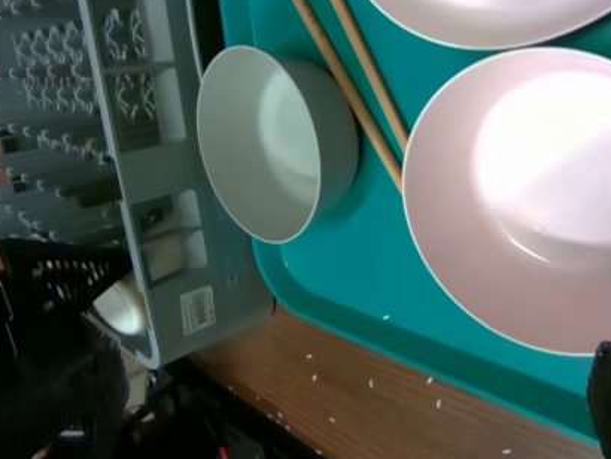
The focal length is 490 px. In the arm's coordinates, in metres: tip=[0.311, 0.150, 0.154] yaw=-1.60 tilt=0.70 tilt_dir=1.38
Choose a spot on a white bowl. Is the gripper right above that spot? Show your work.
White bowl: pixel (565, 195)
Going straight down, the gripper lands at: (589, 180)
Gap right in the picture ≈ -0.009 m
Gap up in the picture ≈ -0.008 m
Picture right, in the arm's axes = (cos(yaw), sin(yaw)) = (cos(-1.60), sin(-1.60)) = (-0.029, -1.000)
Picture up, in the arm's axes = (-sin(yaw), cos(yaw)) = (1.000, -0.029)
Move = gap right × picture right + gap up × picture up = -0.009 × (-0.029, -1.000) + (-0.008) × (1.000, -0.029) = (-0.008, 0.009) m
Goal = tip + move = (0.311, 0.150) + (-0.008, 0.009) = (0.303, 0.159) m
Length of the move = √((-0.008)² + 0.009²) = 0.012 m
Lined up (within 0.02 m)? 0.012 < 0.02, so yes
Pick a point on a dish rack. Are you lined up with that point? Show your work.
Dish rack: pixel (136, 191)
Going straight down, the gripper lands at: (589, 180)
Gap right in the picture ≈ -0.249 m
Gap up in the picture ≈ -0.038 m
Picture right, in the arm's axes = (cos(yaw), sin(yaw)) = (cos(-1.60), sin(-1.60)) = (-0.029, -1.000)
Picture up, in the arm's axes = (-sin(yaw), cos(yaw)) = (1.000, -0.029)
Move = gap right × picture right + gap up × picture up = -0.249 × (-0.029, -1.000) + (-0.038) × (1.000, -0.029) = (-0.031, 0.250) m
Goal = tip + move = (0.311, 0.150) + (-0.031, 0.250) = (0.280, 0.400) m
Length of the move = √((-0.031)² + 0.250²) = 0.252 m
Lined up (within 0.02 m)? 0.252 ≥ 0.02, so no
